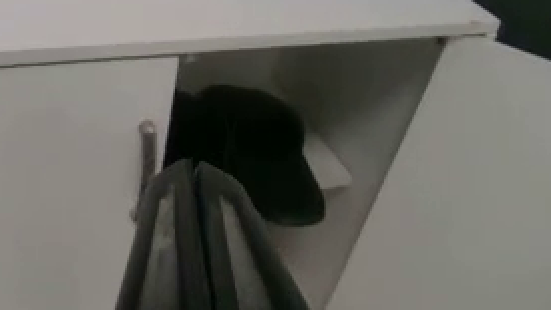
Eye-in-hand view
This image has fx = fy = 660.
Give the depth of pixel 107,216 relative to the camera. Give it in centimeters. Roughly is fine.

36 centimeters

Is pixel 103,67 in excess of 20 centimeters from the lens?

Yes

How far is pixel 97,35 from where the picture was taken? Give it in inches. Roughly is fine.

12 inches

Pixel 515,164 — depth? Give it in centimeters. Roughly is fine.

45 centimeters

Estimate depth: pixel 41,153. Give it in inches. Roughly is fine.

12 inches

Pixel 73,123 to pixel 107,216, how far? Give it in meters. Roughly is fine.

0.07 meters

